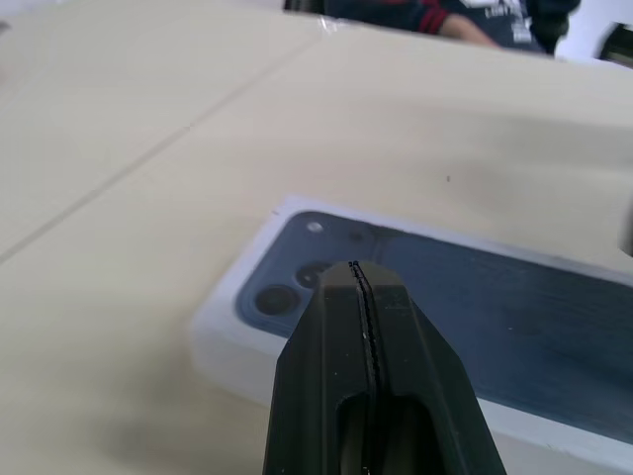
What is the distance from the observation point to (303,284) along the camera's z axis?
142mm

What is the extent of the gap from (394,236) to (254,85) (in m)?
0.283

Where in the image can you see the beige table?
(148,120)

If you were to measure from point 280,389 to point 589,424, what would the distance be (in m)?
0.096

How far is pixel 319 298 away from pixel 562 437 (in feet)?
0.269

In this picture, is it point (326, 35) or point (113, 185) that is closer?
point (113, 185)

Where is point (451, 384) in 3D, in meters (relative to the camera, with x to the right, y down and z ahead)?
(0.021, 0.023, 0.060)

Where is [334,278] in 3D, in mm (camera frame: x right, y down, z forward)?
(4, 8, 81)

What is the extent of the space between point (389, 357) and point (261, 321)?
0.248 feet

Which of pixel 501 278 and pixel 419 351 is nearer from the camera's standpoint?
pixel 419 351

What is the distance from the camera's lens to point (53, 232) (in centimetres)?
22.3

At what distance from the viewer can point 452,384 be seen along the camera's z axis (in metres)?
0.060

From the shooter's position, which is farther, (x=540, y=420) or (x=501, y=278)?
(x=501, y=278)

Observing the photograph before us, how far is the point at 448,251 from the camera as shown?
16.2cm

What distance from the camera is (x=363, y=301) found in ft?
0.239

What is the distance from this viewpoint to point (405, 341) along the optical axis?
0.211 feet

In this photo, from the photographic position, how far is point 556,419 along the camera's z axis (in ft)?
0.348

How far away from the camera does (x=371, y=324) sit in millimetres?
68
